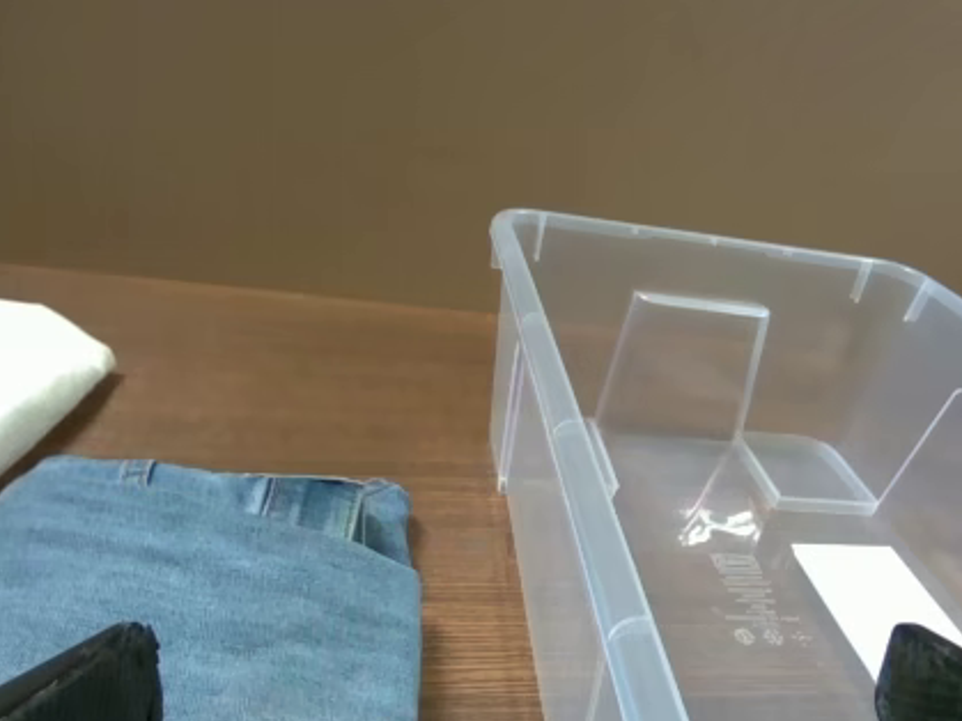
If every pixel's x were replaced by width minus x, which side would the denim at (255, 563) land on, right or left?
Options: left | right
=> right
Which side of the gripper, from the camera's view, would an incorrect description put the denim at (255, 563) on, left or right?
Options: right | left
=> right
If you stood in front of the camera looking at it, would the container at (811, 464) be on your right?
Options: yes | no
=> no
